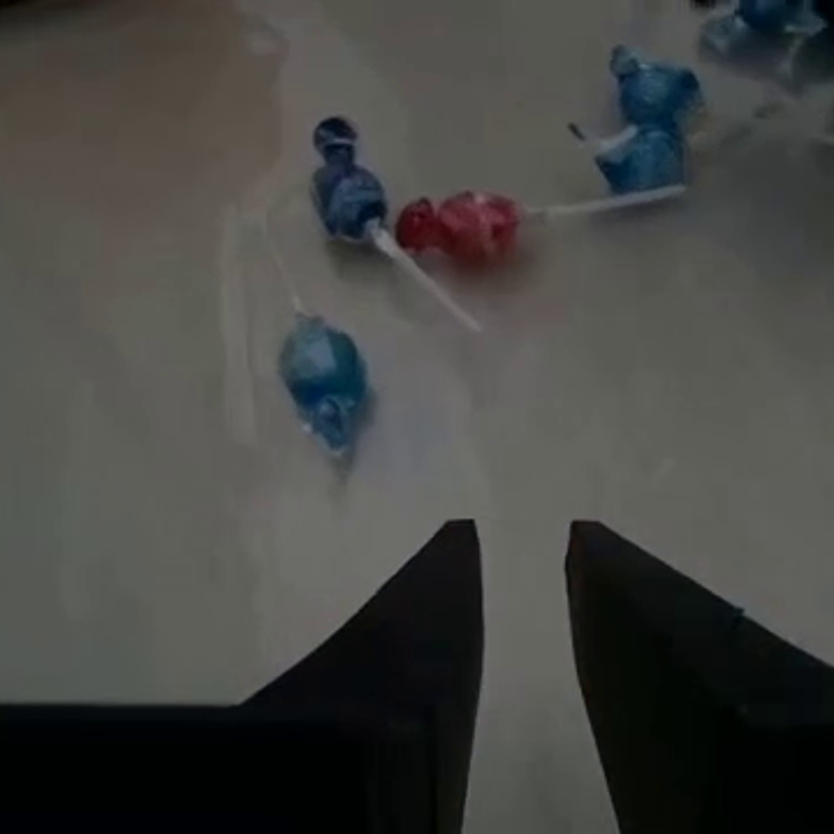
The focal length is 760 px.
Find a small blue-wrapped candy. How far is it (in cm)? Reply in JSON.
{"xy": [320, 362], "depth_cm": 17.8}
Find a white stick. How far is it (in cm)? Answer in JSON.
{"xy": [383, 239], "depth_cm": 20.8}
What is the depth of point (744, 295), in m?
0.205
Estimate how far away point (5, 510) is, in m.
0.178
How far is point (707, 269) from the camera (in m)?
0.210
